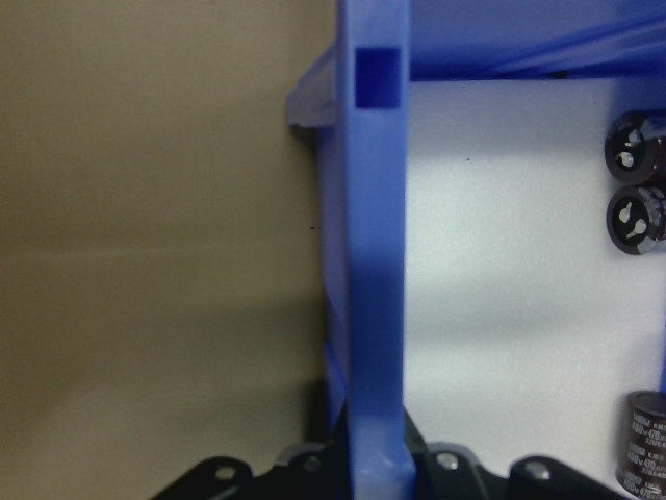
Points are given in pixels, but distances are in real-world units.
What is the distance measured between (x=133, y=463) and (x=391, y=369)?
18.6 centimetres

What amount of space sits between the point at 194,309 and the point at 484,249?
140mm

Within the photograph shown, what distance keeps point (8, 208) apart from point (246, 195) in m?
0.098

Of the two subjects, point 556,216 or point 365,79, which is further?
point 556,216

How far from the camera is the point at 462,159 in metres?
0.218

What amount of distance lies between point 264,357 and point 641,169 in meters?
0.197

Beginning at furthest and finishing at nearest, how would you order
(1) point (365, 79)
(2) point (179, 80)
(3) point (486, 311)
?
(3) point (486, 311)
(2) point (179, 80)
(1) point (365, 79)

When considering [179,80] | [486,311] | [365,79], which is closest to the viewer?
[365,79]

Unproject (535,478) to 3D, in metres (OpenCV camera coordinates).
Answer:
(0.044, 0.051, 0.107)

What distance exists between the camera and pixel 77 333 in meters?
0.217

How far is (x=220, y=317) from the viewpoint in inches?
8.95

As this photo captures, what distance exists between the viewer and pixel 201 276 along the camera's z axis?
0.221 meters

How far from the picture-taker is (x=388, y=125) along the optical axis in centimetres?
9.3

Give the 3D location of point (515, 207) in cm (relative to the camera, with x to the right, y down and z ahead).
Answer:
(8.4, -2.0, 22.7)

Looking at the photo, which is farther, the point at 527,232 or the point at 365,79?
the point at 527,232

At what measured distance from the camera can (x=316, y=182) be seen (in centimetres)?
22.3

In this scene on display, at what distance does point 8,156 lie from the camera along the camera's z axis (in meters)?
0.195

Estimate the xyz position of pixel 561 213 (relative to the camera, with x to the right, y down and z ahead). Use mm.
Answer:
(108, -17, 231)

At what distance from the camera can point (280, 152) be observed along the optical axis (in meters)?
0.216

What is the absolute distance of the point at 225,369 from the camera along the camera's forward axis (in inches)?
9.19

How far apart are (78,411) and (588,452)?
0.268 meters

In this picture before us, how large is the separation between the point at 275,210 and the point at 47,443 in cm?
15.3
